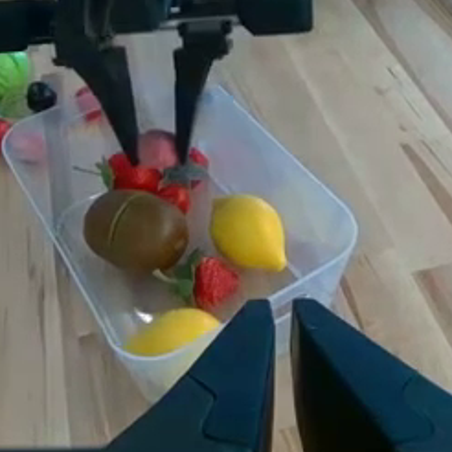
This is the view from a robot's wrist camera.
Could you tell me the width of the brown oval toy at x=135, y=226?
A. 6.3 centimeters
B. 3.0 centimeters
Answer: A
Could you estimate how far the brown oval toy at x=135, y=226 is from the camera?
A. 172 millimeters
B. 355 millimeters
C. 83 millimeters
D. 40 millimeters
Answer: B
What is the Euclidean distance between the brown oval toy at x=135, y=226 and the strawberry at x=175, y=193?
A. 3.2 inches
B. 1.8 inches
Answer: B
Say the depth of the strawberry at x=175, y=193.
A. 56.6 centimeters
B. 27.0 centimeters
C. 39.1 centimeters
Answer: C
